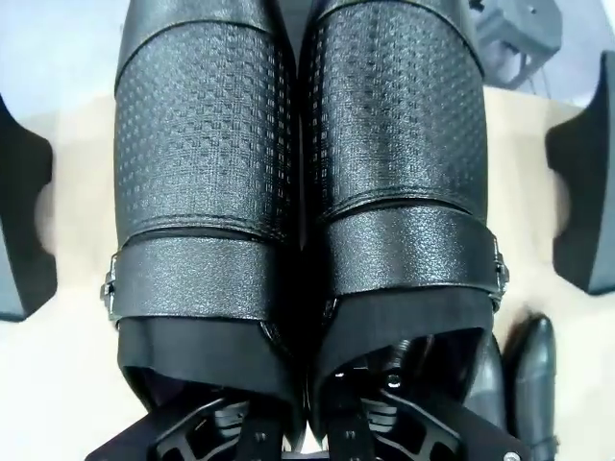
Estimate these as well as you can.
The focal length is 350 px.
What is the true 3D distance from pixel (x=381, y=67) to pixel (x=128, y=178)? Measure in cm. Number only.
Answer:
8.7
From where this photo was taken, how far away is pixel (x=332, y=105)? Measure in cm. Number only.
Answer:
10.4
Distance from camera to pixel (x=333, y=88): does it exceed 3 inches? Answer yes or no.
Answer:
Yes.
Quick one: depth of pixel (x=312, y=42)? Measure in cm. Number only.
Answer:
10.9
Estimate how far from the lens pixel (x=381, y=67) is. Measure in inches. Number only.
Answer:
3.9
